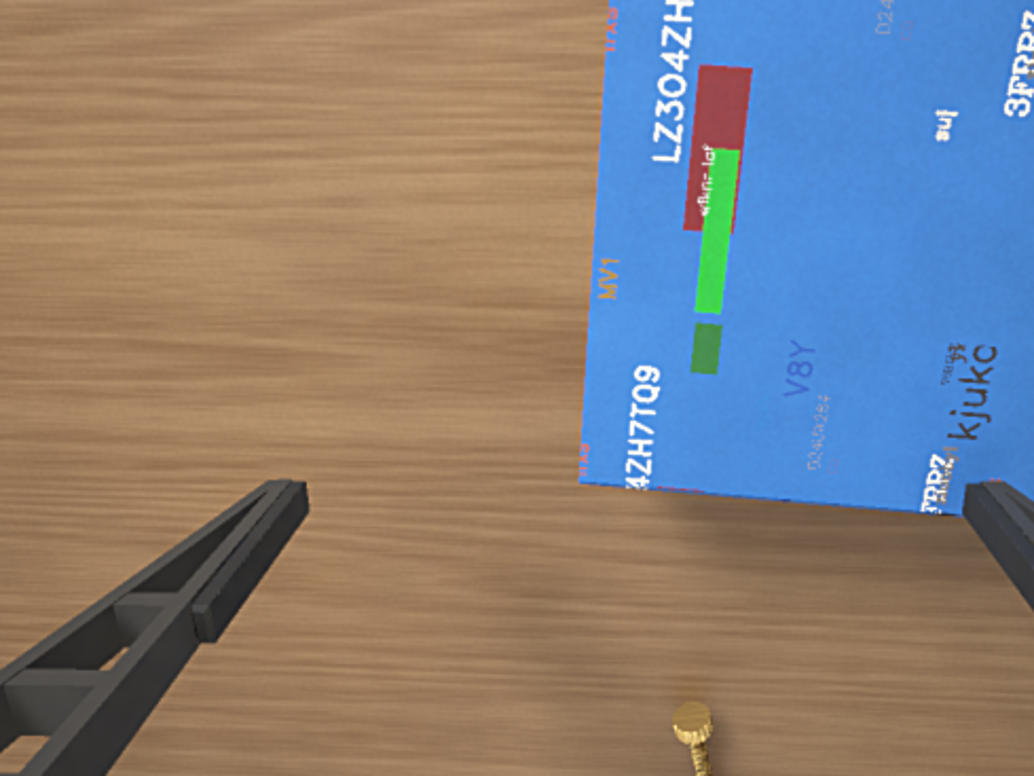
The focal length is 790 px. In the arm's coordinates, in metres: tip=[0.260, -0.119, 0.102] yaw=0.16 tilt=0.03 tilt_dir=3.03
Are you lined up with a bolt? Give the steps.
Bolt: at (694, 730)
Going straight down, the gripper lands at: (634, 481)
Gap right in the image ≈ 0.010 m
Gap up in the image ≈ -0.061 m
Image right, in the arm's axes = (cos(yaw), sin(yaw)) = (cos(0.16), sin(0.16)) = (0.987, 0.159)
Image up, in the arm's axes = (-sin(yaw), cos(yaw)) = (-0.159, 0.987)
Move = gap right × image right + gap up × image up = 0.010 × (0.987, 0.159) + (-0.061) × (-0.159, 0.987) = (0.020, -0.059) m
Target = tip + move = (0.260, -0.119) + (0.020, -0.059) = (0.280, -0.178) m
Distance to move = √(0.020² + (-0.059)²) = 0.062 m
Lined up (within 0.02 m)? 0.062 ≥ 0.02, so no
